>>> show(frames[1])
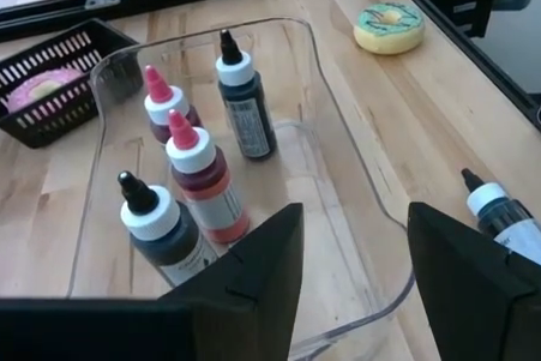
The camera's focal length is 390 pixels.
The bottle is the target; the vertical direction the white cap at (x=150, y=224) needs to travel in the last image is up.
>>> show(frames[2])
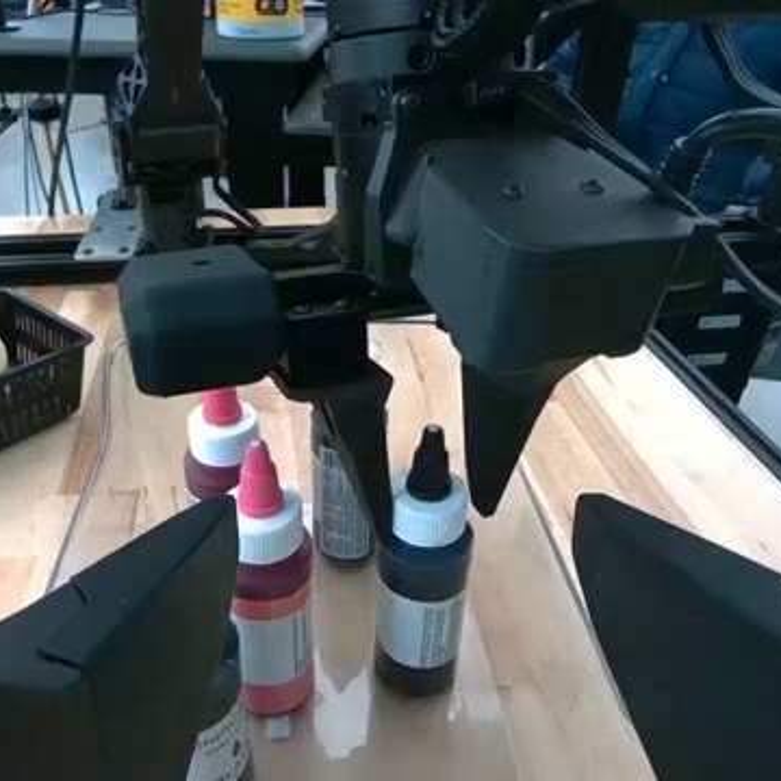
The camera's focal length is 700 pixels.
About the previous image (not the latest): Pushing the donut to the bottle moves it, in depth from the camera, closer
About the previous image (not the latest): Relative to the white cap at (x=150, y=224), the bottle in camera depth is farther.
